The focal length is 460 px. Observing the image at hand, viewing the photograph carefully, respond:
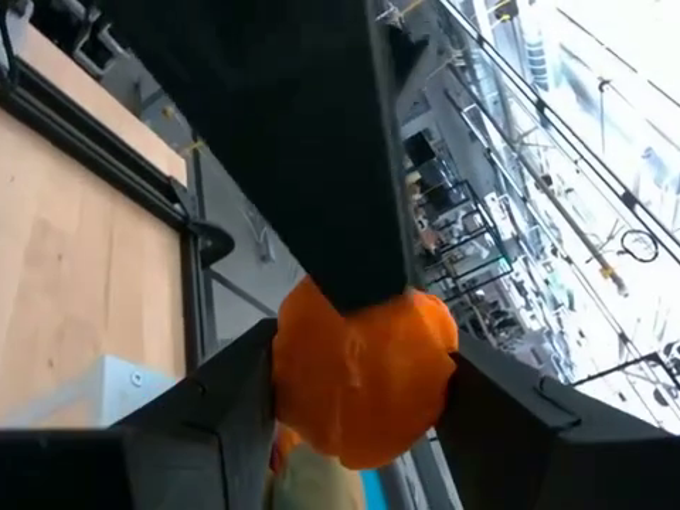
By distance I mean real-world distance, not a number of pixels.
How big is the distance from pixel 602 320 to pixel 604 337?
0.153m

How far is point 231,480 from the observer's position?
63 mm

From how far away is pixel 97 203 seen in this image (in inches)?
20.08

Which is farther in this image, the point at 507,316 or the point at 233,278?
the point at 507,316

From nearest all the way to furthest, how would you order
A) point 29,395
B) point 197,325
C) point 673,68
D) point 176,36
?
point 176,36 → point 29,395 → point 197,325 → point 673,68

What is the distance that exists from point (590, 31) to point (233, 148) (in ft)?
15.631

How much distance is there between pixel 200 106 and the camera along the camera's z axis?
0.203ft

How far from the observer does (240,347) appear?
3.35 inches

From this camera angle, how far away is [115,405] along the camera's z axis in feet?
0.788

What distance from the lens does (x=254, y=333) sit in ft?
0.307

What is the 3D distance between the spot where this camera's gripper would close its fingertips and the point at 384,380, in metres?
0.027

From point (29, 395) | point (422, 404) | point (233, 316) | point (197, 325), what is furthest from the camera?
point (233, 316)

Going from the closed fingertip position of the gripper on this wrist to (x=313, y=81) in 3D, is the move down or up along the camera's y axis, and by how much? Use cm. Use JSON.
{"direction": "up", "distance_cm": 4.2}

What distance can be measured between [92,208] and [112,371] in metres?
0.317

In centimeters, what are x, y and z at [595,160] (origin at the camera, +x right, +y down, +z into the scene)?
(211.2, -78.3, 396.7)

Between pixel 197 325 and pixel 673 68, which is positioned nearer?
pixel 197 325

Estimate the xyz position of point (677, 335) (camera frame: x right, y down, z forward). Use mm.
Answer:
(2484, 594, 3562)

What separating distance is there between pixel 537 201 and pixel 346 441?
198.58 inches

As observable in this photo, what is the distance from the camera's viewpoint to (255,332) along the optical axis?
94 millimetres

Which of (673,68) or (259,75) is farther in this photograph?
(673,68)

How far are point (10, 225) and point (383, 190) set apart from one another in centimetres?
44.3

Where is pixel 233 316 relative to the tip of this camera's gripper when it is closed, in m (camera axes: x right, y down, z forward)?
(-0.607, 0.327, 2.415)

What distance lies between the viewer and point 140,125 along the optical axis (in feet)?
2.217

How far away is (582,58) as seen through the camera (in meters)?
4.087

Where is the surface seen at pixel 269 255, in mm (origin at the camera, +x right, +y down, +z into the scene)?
(-526, 6, 3351)

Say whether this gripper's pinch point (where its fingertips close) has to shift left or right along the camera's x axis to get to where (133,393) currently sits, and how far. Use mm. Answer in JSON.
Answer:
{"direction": "left", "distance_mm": 122}

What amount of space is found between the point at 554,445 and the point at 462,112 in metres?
5.519
